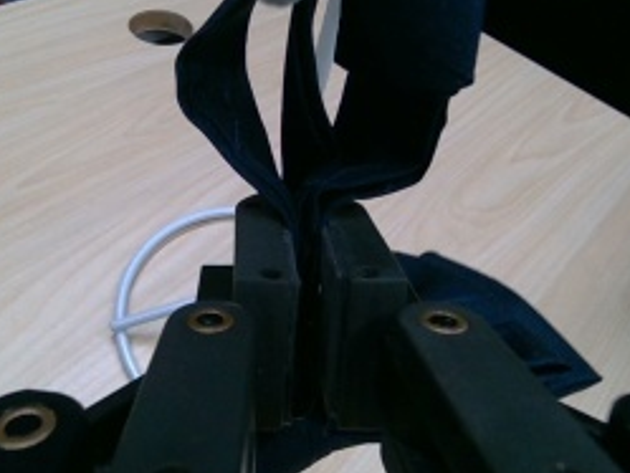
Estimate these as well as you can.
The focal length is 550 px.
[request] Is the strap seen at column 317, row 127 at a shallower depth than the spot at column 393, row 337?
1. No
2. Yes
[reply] 1
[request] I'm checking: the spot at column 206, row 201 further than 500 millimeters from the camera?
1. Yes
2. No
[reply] 2
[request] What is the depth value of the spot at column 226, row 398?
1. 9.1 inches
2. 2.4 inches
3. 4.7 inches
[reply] 2
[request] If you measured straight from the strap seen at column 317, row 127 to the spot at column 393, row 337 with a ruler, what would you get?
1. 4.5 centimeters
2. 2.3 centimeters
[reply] 1
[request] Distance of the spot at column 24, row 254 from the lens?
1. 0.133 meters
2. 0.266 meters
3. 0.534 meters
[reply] 2
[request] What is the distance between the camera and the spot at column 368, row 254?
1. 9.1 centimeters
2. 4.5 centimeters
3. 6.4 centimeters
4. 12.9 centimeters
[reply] 1
